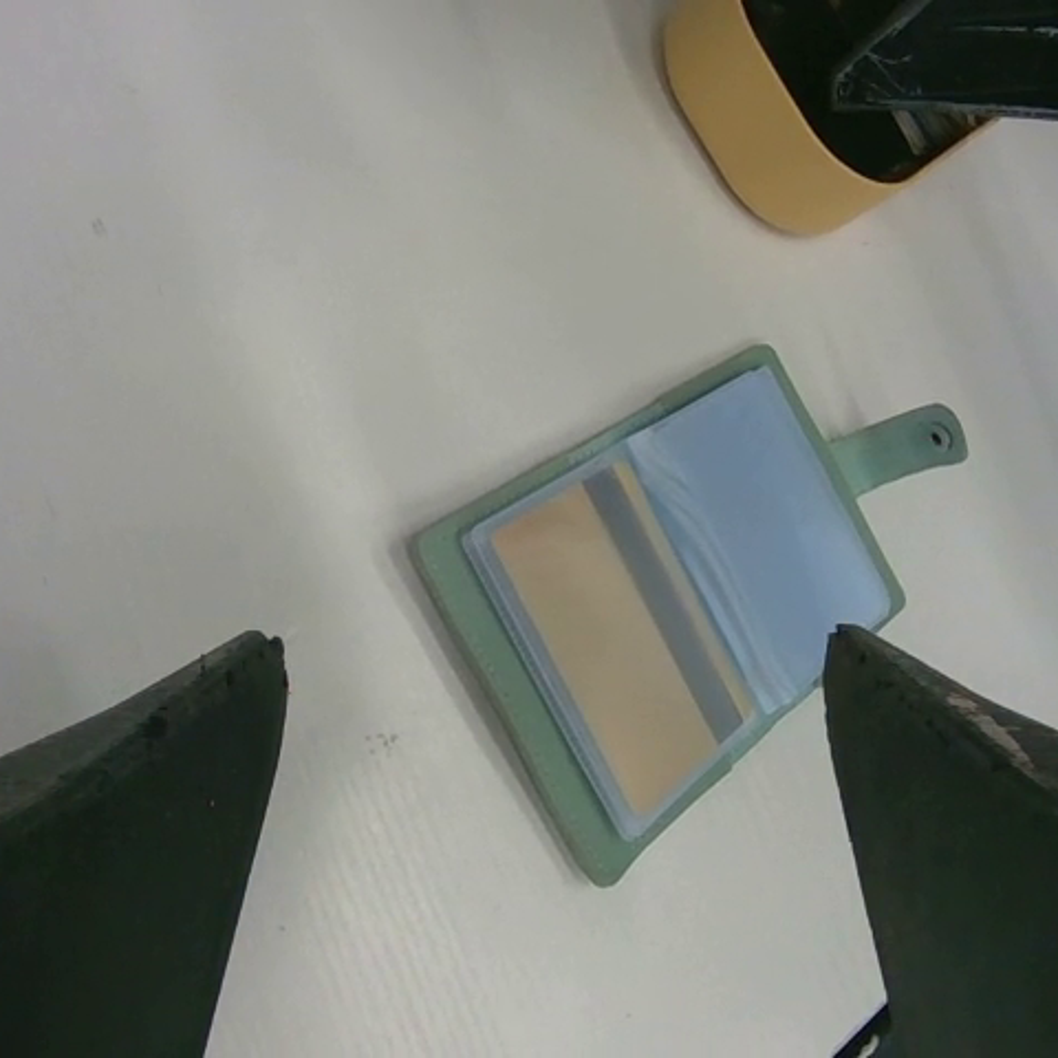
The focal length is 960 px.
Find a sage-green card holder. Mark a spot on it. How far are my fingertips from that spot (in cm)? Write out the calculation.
Where the fingertips would meet: pixel (551, 651), depth: about 14.9 cm
Sage-green card holder: pixel (649, 578), depth: about 27.2 cm
Forward = object depth - fingertip depth = 27.2 - 14.9 = 12.3 cm
Right of the fingertips: about 2.6 cm
Down from the fingertips: about -0.5 cm
Distance = sqrt(forward^2 + right^2 + down^2) = sqrt(12.3^2 + 2.6^2 + (-0.5)^2) = 12.6 cm
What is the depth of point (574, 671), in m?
0.252
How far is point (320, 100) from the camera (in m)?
0.259
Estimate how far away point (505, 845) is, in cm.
24.0
